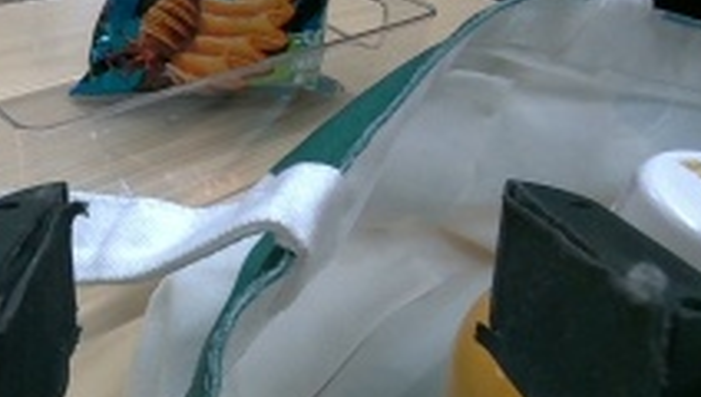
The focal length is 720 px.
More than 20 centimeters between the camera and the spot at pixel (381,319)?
yes
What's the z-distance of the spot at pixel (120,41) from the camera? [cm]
Estimated at 38.5 centimeters.
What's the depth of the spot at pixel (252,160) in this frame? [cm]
Maybe 40.2 centimeters.
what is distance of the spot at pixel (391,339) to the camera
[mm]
Estimated at 302 millimeters.
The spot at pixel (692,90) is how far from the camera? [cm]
It's about 30.2 centimeters away.
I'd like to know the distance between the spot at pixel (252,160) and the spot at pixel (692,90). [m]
Looks like 0.212 meters.
